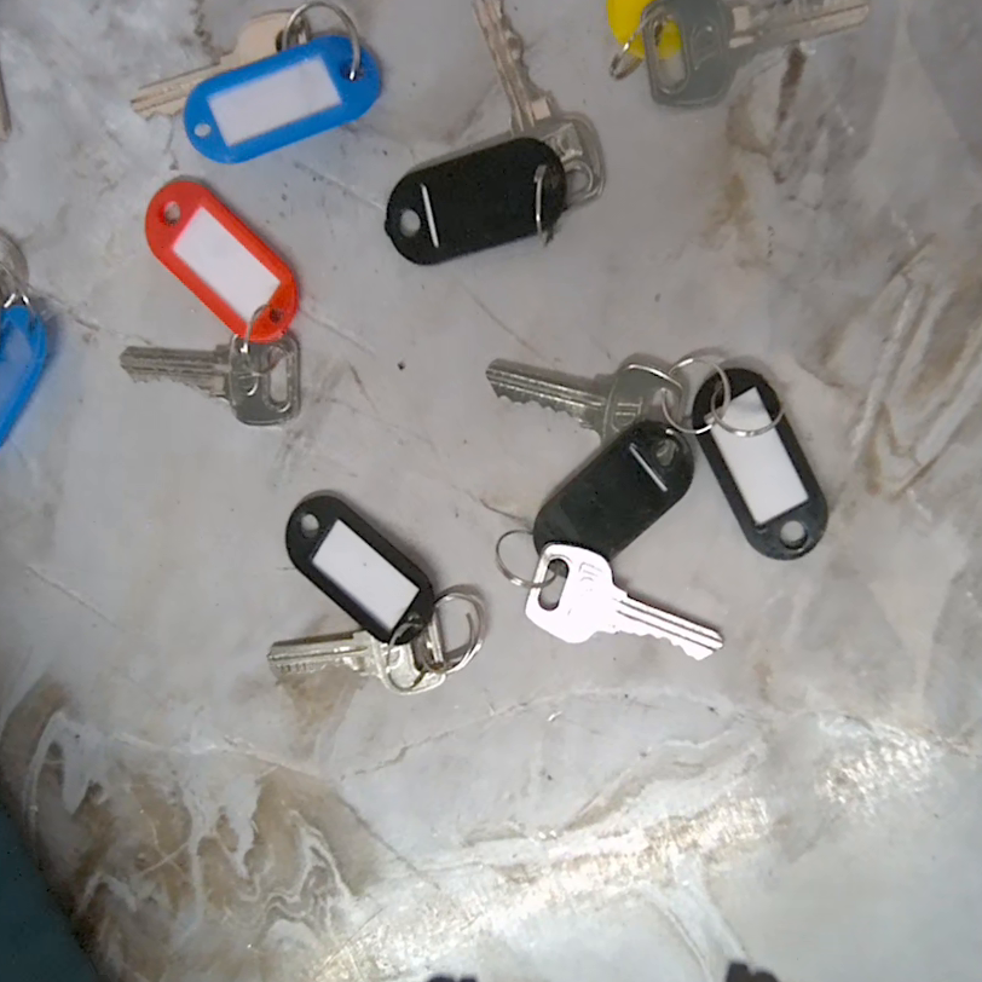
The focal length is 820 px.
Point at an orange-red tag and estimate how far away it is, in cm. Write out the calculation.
Pixel: (213, 252)
Endpoints: (155, 195), (288, 325)
Apparent span = √((288 - 155)² + (325 - 195)²) = 186 px
True span ≈ 5.0 cm
Depth = focal length × true span / apparent span = 820 × 5.0 / 186 = 22.0 cm
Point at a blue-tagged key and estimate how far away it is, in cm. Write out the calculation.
Pixel: (301, 91)
Endpoints: (187, 133), (377, 63)
Apparent span = √((377 - 187)² + (133 - 63)²) = 202 px
True span ≈ 4.9 cm
Depth = focal length × true span / apparent span = 820 × 4.9 / 202 = 19.9 cm
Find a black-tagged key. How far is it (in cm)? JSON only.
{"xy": [471, 202], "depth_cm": 20.5}
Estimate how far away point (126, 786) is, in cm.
24.8
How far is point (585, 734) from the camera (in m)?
0.226
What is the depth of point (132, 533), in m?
0.236
